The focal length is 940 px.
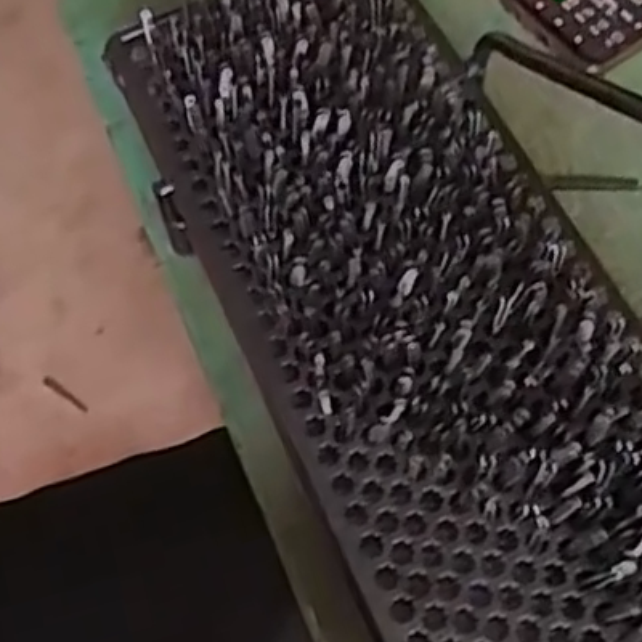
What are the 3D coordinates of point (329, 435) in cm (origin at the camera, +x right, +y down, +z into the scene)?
(0.3, 4.2, 35.3)

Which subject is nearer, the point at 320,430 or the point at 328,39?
the point at 320,430

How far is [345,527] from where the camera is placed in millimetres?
338

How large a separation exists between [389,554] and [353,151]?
0.159 meters

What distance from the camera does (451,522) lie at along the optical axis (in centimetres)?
33.8

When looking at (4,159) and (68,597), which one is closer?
(68,597)

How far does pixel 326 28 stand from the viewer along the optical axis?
415 millimetres

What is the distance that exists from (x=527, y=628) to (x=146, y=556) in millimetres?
262

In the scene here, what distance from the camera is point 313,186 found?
14.88 inches

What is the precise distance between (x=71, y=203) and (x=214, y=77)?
845 mm

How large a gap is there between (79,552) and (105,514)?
24 mm

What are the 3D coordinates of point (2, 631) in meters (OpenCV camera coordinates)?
(-0.167, 0.162, 0.507)

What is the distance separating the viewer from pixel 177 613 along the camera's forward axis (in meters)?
0.529

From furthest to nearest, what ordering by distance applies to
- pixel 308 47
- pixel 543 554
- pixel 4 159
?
pixel 4 159
pixel 308 47
pixel 543 554

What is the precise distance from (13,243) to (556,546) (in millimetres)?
1004

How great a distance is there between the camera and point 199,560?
531 mm

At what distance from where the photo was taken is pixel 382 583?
0.330 meters

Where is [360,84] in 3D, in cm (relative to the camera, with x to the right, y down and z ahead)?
(1.7, -10.2, 40.2)

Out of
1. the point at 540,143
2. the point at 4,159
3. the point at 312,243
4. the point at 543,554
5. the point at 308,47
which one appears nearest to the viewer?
the point at 543,554

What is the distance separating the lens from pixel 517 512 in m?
0.340

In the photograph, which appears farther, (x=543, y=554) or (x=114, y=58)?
(x=114, y=58)

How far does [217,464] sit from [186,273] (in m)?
0.127

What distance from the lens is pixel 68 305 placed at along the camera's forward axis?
1.167m
